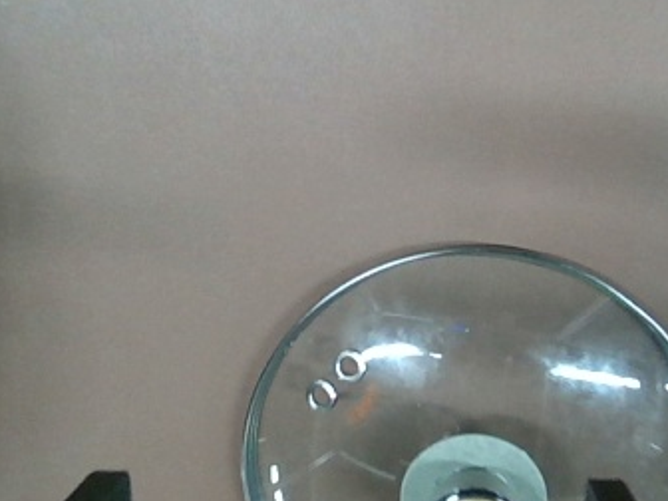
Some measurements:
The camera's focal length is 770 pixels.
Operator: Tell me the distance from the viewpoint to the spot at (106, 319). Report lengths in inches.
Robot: That's 16.2 in.
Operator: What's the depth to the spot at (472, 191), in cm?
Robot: That's 37.0 cm.
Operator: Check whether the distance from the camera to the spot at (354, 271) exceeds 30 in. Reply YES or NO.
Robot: NO.
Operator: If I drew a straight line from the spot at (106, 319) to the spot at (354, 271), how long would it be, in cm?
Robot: I'd say 13.2 cm.
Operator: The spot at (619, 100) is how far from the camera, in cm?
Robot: Roughly 35.0 cm from the viewpoint.
